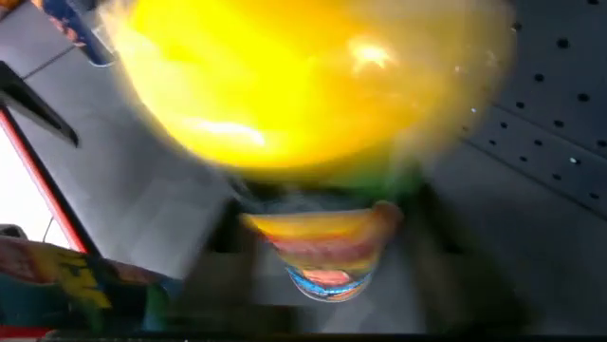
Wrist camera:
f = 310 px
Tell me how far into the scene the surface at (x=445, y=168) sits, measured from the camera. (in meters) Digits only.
0.247

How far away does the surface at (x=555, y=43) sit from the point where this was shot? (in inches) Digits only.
6.3

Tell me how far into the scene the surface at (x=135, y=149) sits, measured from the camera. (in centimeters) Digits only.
31.0

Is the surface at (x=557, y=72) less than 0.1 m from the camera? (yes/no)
no

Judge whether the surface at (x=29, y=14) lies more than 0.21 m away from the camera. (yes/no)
yes

